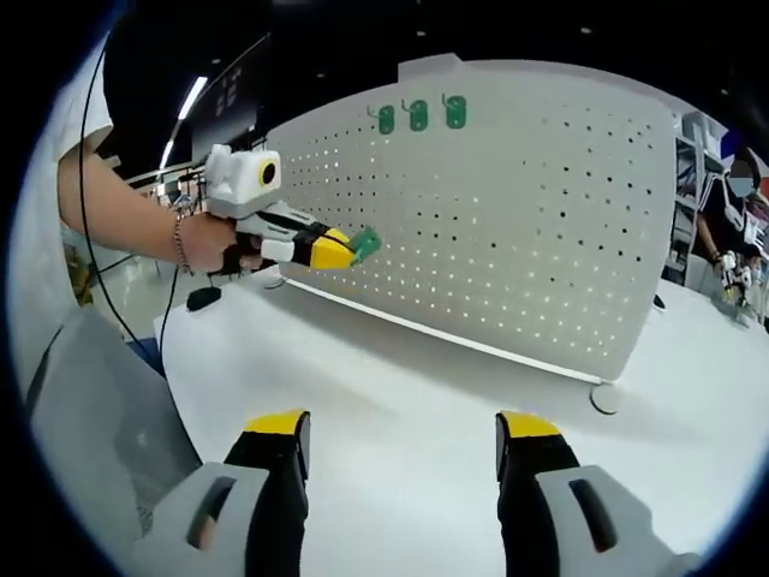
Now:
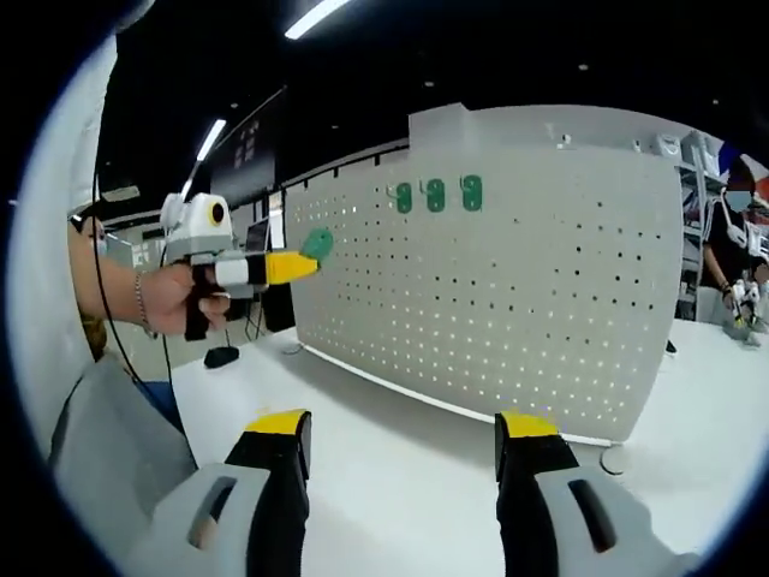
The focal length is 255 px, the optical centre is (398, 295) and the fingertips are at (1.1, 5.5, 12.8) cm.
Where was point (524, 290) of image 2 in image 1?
[507, 228]
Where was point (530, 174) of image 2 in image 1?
[516, 102]
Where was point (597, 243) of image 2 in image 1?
[585, 188]
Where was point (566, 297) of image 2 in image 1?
[551, 238]
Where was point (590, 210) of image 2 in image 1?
[578, 154]
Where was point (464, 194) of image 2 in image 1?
[448, 111]
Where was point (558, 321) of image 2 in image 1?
[542, 261]
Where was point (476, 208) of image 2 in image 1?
[460, 126]
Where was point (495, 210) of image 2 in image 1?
[479, 135]
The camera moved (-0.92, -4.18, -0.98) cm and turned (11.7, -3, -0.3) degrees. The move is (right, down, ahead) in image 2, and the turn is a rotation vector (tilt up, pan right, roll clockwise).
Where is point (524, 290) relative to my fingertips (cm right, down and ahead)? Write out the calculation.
In image 1: (507, 228)
Lens distortion: too large to triangulate
Estimated depth ≈ 27.5 cm
Right of the camera ≈ 14.9 cm
Down from the camera ≈ -0.6 cm
Offset = (right, down, depth) - fingertips = (14.9, -0.6, 27.5) - (1.1, 5.5, 12.8) = (13.8, -6.1, 14.7) cm
Between the fingers? no
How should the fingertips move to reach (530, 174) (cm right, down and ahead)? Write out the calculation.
In image 1: (516, 102)
Lens distortion: too large to triangulate
Estimated depth ≈ 23.8 cm
Right of the camera ≈ 15.0 cm
Down from the camera ≈ -13.7 cm
Offset = (right, down, depth) - fingertips = (15.0, -13.7, 23.8) - (1.1, 5.5, 12.8) = (13.9, -19.2, 11.0) cm
Between the fingers? no
